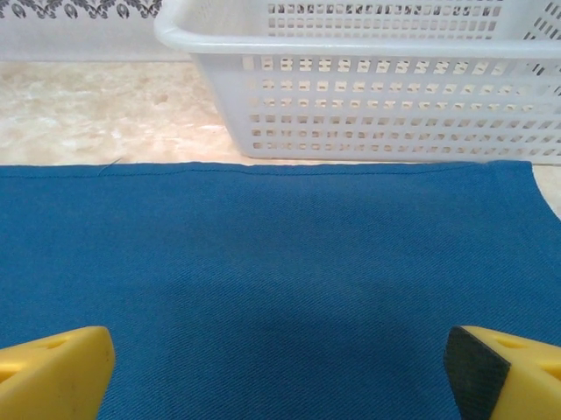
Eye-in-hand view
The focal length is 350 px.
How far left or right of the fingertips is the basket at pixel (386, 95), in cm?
6.3 cm right.
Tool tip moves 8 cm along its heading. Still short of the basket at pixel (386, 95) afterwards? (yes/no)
Yes.
